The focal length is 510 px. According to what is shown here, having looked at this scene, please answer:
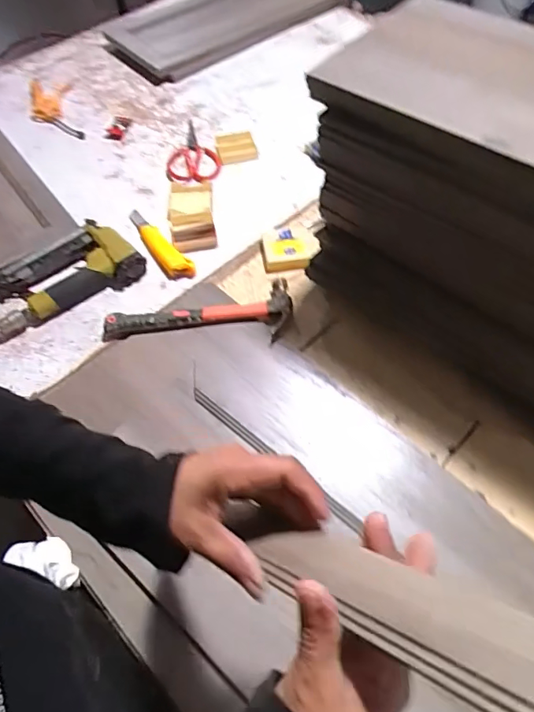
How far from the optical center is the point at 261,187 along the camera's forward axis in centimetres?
89.8

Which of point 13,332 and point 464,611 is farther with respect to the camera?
point 13,332

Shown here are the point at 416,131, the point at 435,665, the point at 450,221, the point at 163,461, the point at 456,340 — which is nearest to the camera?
the point at 435,665

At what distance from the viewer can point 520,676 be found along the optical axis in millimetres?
200

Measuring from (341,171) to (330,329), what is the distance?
0.218 m

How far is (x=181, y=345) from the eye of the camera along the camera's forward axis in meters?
0.693

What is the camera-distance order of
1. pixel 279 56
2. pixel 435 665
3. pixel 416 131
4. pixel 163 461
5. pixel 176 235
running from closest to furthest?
pixel 435 665 → pixel 163 461 → pixel 416 131 → pixel 176 235 → pixel 279 56

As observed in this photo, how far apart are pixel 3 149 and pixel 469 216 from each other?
820 millimetres

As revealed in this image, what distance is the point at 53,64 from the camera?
3.540 ft

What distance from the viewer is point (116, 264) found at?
28.86 inches

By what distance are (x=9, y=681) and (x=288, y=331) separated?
0.503 meters

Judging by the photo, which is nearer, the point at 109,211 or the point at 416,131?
the point at 416,131

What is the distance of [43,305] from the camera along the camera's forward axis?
71.1cm

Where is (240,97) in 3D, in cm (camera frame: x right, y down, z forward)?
(-5.4, -52.5, 102.6)

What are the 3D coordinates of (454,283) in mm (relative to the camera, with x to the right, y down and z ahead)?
(228, -87, 614)

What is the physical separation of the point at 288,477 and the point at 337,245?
0.450 meters

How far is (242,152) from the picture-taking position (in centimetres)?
91.1

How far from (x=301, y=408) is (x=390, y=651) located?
422mm

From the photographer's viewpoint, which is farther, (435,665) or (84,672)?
(84,672)

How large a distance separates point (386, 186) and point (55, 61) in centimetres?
88.6

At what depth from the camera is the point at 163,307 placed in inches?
29.02

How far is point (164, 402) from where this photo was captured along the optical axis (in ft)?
2.153

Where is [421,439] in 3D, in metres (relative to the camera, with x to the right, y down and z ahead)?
(0.190, 0.103, 0.622)
